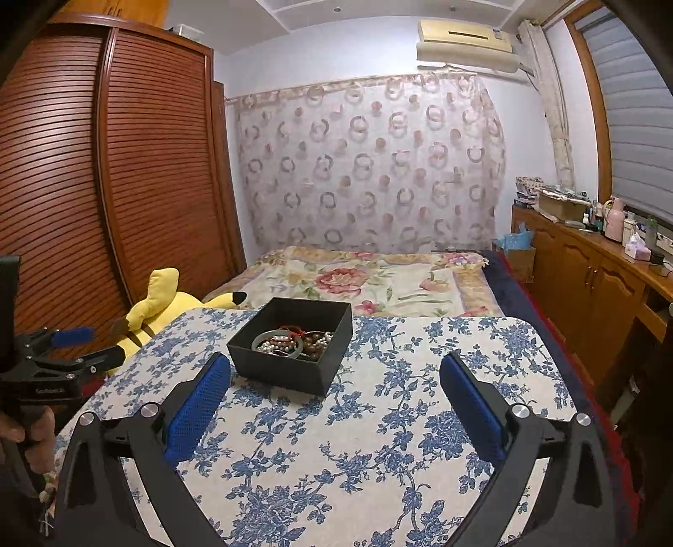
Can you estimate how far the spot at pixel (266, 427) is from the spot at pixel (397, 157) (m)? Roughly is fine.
2.1 metres or so.
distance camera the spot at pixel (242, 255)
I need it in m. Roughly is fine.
Looks like 2.4 metres.
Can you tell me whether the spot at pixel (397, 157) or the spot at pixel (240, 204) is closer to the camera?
Closer: the spot at pixel (397, 157)
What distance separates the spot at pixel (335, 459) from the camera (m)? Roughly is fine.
About 0.2 metres from the camera.
